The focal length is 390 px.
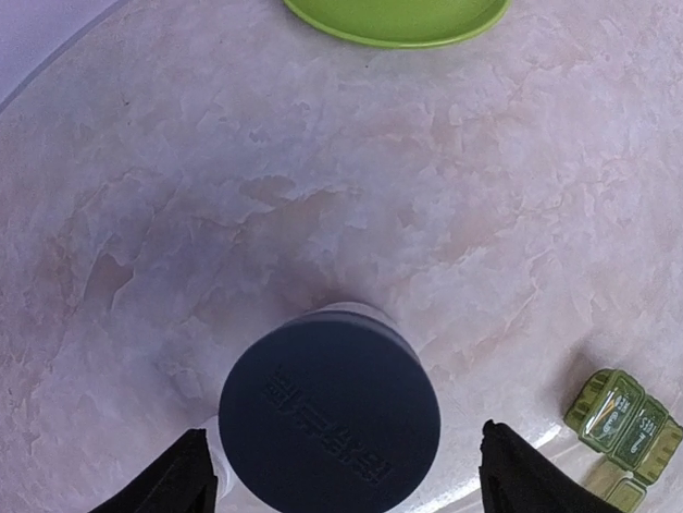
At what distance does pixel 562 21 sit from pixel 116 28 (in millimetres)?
315

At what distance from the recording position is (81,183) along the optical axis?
0.205 meters

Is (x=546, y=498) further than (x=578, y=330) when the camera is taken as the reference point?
No

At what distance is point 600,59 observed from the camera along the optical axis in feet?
0.630

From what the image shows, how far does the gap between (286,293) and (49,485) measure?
24.2cm

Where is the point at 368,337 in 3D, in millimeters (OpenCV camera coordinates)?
(6, 17, 81)

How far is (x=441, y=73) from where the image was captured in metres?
0.196

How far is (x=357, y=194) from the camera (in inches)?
7.62

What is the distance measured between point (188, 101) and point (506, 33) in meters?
0.199

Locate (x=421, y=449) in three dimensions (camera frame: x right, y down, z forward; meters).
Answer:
(0.018, 0.043, 0.078)

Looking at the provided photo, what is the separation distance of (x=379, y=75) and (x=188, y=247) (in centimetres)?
14.1

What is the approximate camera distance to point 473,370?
7.18 inches

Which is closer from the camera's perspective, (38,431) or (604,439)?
(604,439)

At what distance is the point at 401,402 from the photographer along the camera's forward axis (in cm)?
7.9

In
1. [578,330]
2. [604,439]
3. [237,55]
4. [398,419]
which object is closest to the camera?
[398,419]

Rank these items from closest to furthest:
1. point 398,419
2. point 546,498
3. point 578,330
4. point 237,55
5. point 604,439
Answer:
point 546,498, point 398,419, point 604,439, point 578,330, point 237,55

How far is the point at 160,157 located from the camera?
202mm

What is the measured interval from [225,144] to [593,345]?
0.234 m

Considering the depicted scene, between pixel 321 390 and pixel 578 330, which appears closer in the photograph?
pixel 321 390

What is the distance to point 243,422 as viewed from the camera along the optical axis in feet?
0.266

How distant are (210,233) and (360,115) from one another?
10.2cm

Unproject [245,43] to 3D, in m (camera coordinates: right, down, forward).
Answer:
(-0.059, -0.130, 0.206)

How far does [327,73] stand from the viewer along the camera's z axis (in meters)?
0.200
